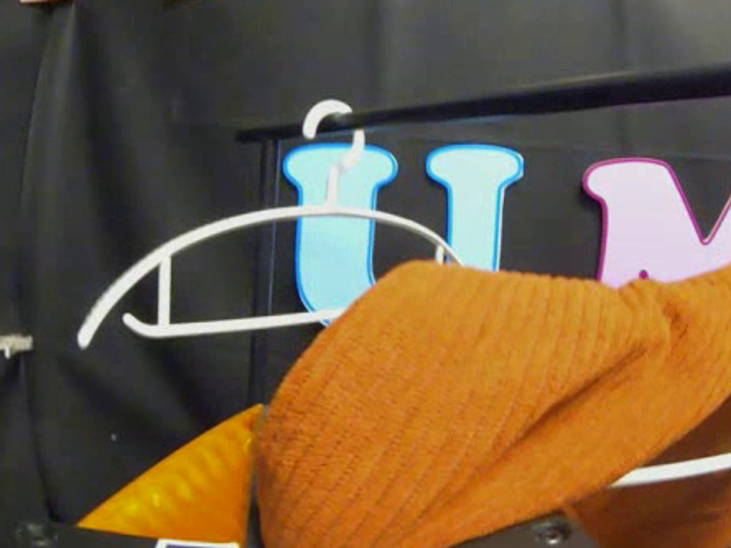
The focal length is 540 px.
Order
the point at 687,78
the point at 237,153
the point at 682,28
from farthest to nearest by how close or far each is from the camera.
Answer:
the point at 237,153 > the point at 682,28 > the point at 687,78

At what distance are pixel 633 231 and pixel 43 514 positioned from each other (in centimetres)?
120.0

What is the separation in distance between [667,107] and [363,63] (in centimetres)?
44.0

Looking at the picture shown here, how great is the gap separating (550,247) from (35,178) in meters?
0.864

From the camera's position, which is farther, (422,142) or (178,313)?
(178,313)

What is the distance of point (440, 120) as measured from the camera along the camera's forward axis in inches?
12.23

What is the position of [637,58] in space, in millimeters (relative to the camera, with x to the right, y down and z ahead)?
(384, -303, 594)

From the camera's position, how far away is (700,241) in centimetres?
58.5

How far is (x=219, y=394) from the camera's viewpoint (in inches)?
32.32

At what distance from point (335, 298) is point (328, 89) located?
34.2 cm

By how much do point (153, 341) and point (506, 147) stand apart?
0.647 meters

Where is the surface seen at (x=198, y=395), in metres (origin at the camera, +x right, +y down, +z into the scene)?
(-0.267, 0.241, 0.832)

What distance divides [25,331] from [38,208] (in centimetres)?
26.9

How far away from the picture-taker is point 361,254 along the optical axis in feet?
2.356

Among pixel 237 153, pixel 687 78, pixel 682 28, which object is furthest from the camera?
pixel 237 153

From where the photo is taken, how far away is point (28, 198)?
2.660 ft

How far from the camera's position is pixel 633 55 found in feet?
1.952

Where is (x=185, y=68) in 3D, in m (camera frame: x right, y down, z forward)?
(-0.296, -0.378, 0.767)

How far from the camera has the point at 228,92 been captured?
0.752 m

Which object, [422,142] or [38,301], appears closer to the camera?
[422,142]

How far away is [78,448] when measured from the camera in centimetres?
85.7

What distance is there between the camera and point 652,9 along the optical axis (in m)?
0.573

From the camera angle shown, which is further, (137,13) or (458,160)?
(137,13)
